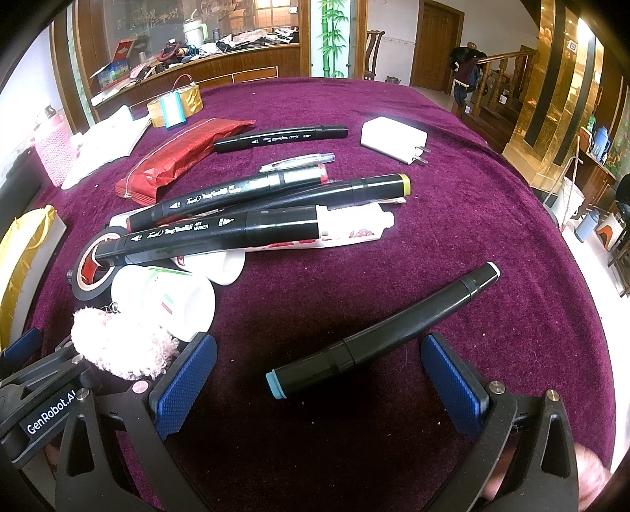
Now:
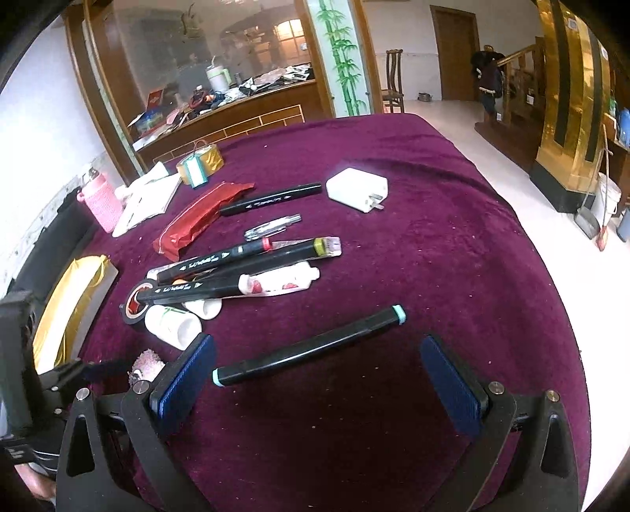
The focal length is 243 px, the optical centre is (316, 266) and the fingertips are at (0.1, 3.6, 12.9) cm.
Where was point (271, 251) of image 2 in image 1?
[331, 184]
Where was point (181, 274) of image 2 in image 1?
[169, 216]
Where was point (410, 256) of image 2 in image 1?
[470, 215]
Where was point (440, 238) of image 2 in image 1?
[487, 202]
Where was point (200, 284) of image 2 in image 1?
[229, 221]
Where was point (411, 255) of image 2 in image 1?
[470, 214]
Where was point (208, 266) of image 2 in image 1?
[219, 202]
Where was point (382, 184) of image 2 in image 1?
[424, 138]
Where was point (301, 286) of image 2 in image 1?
[375, 234]
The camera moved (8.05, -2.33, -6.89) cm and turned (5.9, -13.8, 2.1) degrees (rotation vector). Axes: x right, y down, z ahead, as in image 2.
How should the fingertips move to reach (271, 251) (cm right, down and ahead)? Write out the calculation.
Match in image 1: (331, 184)
Lens distortion: small
Corrected for the turn = (331, 184) rotated by (-5.9, 13.8, -2.1) degrees = (388, 207)
Parallax in x = 388 − 271 = 117 px
Pixels from centre = 388 − 316 = 72 px
Depth = (focal length × move right − pixels from centre × move ahead) / parallax = (243 × 8.05 − 72 × (-6.89)) / 117 = (1956.15 − (-496.08)) / 117 = 2452.23 / 117 = 21.0 cm
Right of the camera = (x − centre x) × depth / focal length = (271 − 316) × 21.0 / 243 = -3.9 cm
Down from the camera = (y − centre y) × depth / focal length = (251 − 266) × 21.0 / 243 = -1.3 cm
From the fingertips = (right, down, depth) − fingertips = (-3.9, -1.3, 21.0) − (0.1, 3.6, 12.9) = (-4.0, -4.9, 8.1) cm
Between the fingers? no
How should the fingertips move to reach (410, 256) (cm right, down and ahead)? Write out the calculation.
Match in image 1: (470, 215)
Lens distortion: too large to triangulate
Depth ≈ 20.9 cm
Right of the camera ≈ 8.6 cm
Down from the camera ≈ -0.9 cm
From the fingertips = (right, down, depth) − fingertips = (8.6, -0.9, 20.9) − (0.1, 3.6, 12.9) = (8.5, -4.5, 8.0) cm
Between the fingers? no
